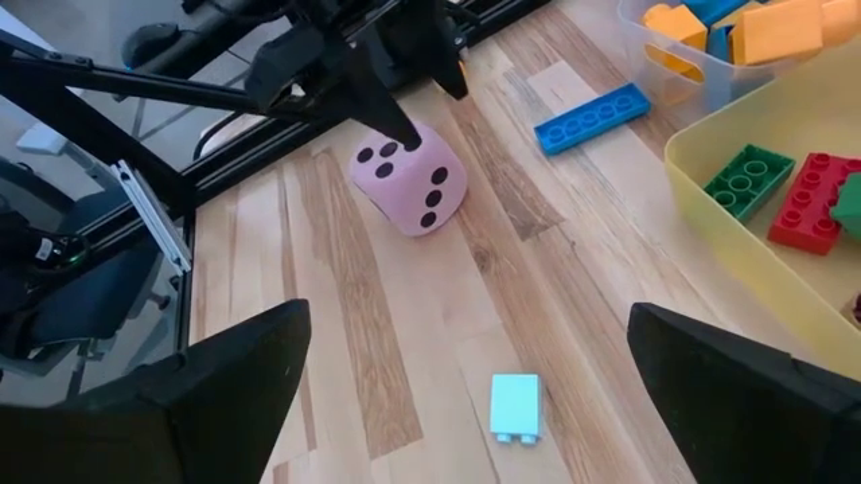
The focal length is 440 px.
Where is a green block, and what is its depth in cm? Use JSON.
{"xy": [745, 183], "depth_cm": 30.3}
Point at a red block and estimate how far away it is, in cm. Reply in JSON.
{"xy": [805, 229], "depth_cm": 27.4}
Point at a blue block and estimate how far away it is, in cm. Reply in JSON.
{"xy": [593, 118], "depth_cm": 39.2}
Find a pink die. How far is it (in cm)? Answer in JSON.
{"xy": [410, 182], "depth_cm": 36.5}
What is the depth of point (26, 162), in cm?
131.9
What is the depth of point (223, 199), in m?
0.583
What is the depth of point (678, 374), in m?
0.088
